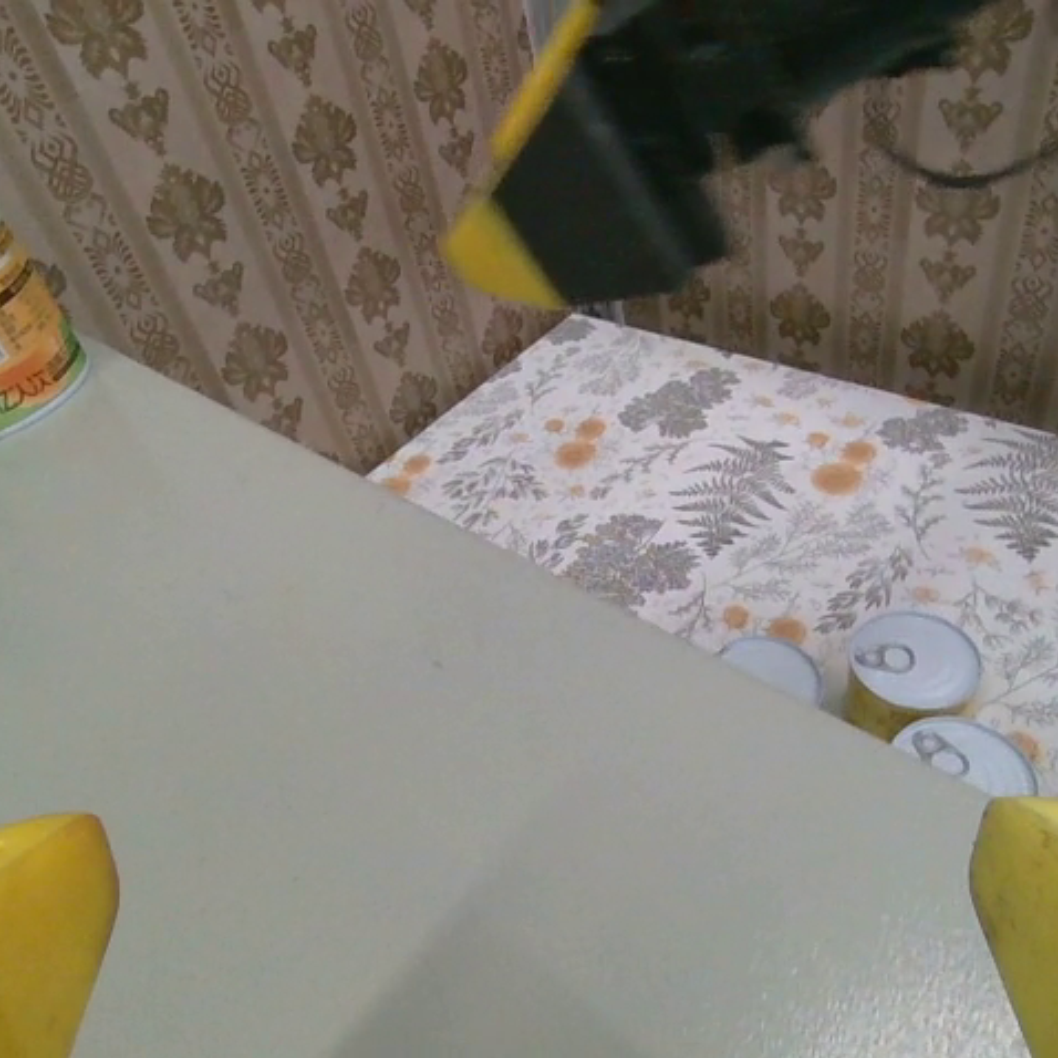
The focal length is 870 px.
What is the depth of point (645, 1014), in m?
0.141
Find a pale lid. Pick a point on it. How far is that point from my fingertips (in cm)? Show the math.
Where the fingertips would meet: pixel (542, 848), depth ~ 9.4 cm
Pale lid: pixel (919, 662), depth ~ 51.6 cm
Forward = object depth - fingertip depth = 51.6 - 9.4 = 42.2 cm
Right of the fingertips ~ 23.5 cm
Down from the fingertips ~ 4.4 cm
Straight-line distance = sqrt(forward**2 + right**2 + down**2) = sqrt(42.2**2 + 23.5**2 + 4.4**2) = 48.5 cm
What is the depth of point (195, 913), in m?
0.170
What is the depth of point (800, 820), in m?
0.160
